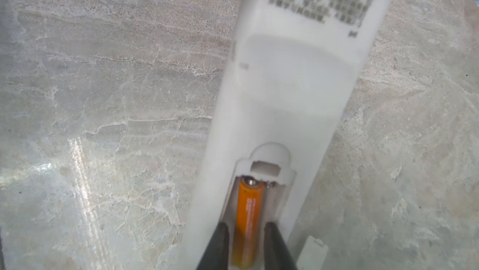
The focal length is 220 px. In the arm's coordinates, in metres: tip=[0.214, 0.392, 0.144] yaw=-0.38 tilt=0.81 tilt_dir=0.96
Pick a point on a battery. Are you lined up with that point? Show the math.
Battery: pixel (247, 218)
Going straight down, the gripper lands at: (243, 235)
Offset right in the picture ≈ 0.001 m
Offset up in the picture ≈ 0.007 m
Picture right, in the arm's axes = (cos(yaw), sin(yaw)) = (cos(-0.38), sin(-0.38)) = (0.929, -0.371)
Picture up, in the arm's axes = (-sin(yaw), cos(yaw)) = (0.371, 0.929)
Move = offset right * picture right + offset up * picture up = 0.001 * (0.929, -0.371) + 0.007 * (0.371, 0.929) = (0.004, 0.006) m
New position = tip + move = (0.214, 0.392) + (0.004, 0.006) = (0.218, 0.398) m
Distance to move = sqrt(0.004^2 + 0.006^2) = 0.007 m
Lined up (within 0.02 m)? 0.007 < 0.02, so yes
